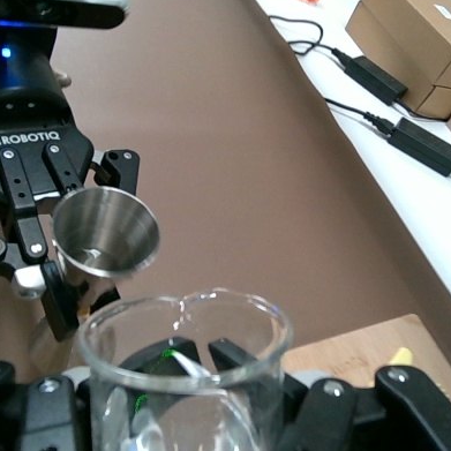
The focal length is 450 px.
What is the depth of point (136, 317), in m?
0.14
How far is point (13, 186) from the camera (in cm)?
21.0
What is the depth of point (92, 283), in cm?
19.1
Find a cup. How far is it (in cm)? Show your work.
Pixel: (170, 391)
Opposite edges: (90, 373), (282, 373)
Apparent size = 282 - 90 = 192 px
Actual size ≈ 4.6 cm
Depth = focal length · actual size / apparent size = 450 · 4.6 / 192 = 10.8 cm
